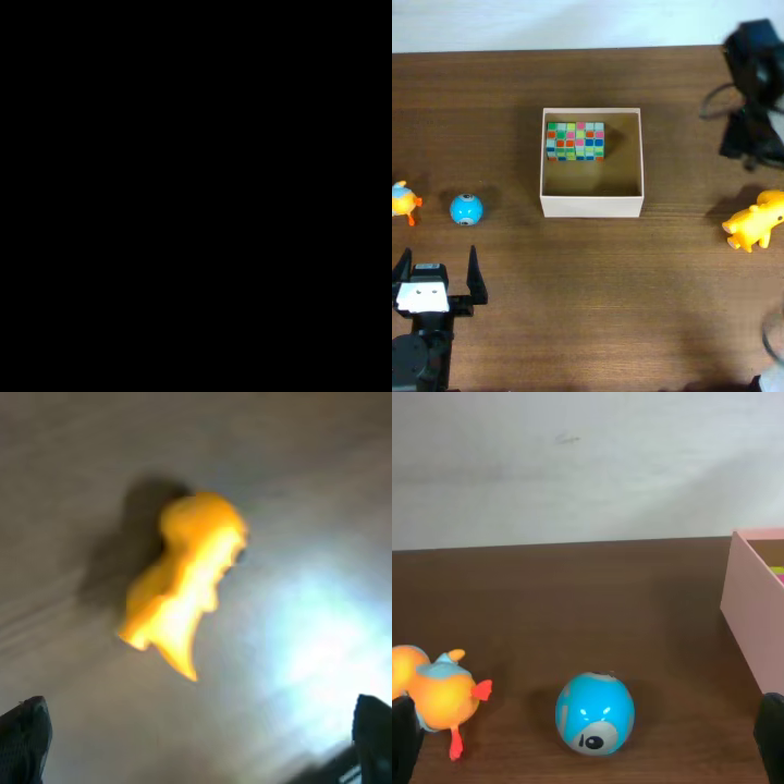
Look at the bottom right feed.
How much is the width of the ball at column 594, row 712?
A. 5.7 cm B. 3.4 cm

A. 5.7 cm

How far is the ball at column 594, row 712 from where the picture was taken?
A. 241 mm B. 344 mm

A. 241 mm

